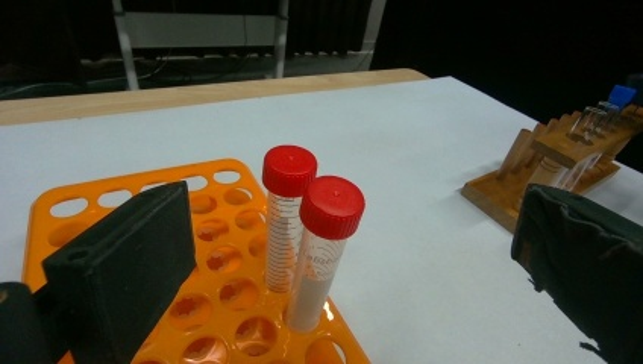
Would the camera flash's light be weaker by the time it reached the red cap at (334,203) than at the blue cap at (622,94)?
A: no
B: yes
A

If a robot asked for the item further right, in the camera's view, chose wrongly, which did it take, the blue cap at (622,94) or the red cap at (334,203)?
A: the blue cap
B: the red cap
B

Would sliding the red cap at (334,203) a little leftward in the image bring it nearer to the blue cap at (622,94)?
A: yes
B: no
B

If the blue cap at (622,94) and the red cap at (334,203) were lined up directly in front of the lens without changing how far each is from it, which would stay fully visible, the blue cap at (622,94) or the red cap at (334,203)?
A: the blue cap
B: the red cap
B

